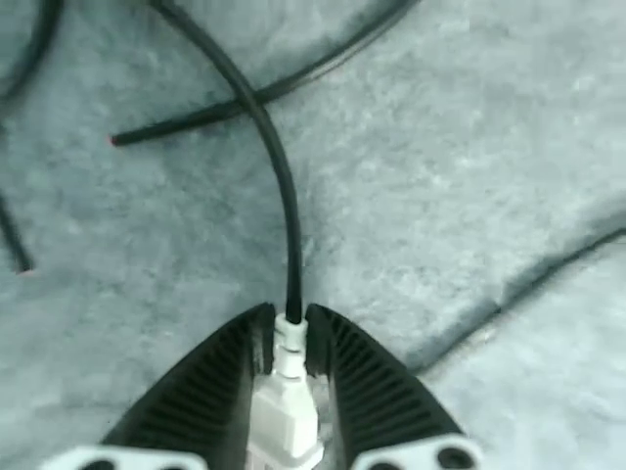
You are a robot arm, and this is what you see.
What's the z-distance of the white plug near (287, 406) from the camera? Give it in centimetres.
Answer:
11.8 centimetres
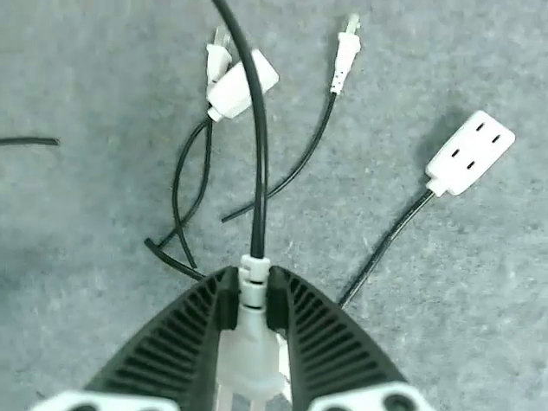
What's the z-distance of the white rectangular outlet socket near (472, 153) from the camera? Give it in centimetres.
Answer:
24.1 centimetres
